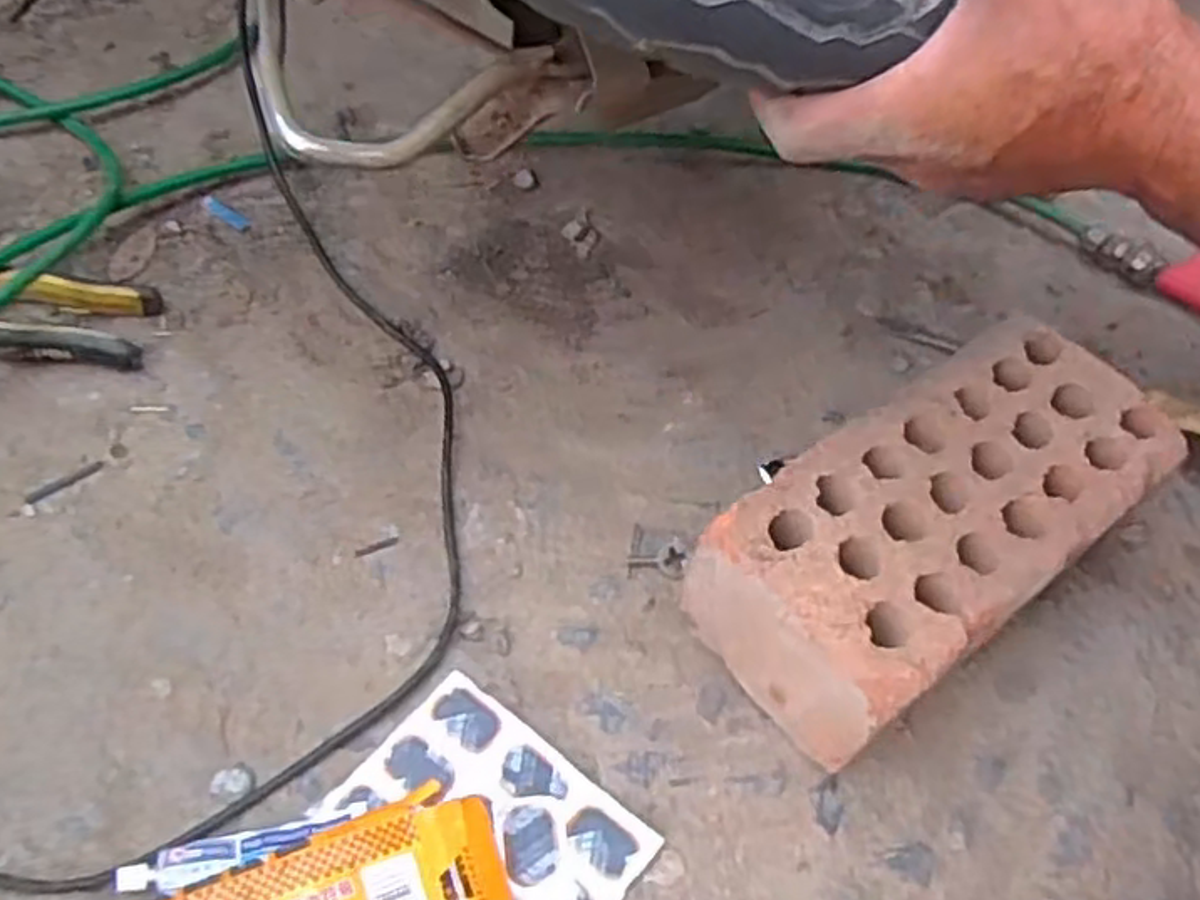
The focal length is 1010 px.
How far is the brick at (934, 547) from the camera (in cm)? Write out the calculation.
Opposite edges: (740, 688), (1109, 363)
Real size ≈ 24.0 cm
Size in pixels = √((1109 - 740)² + (688 - 363)²) = 492 px
Depth = focal length × real size / size in pixels = 1010 × 24.0 / 492 = 49.3 cm
